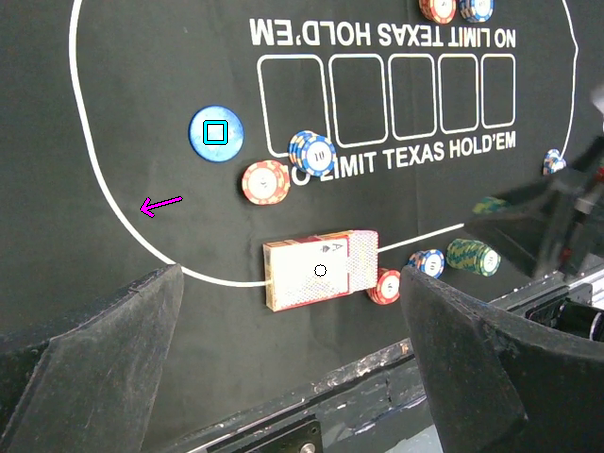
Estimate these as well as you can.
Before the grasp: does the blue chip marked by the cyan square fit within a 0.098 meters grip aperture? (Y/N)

Y

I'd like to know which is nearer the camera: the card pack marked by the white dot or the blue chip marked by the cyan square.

the blue chip

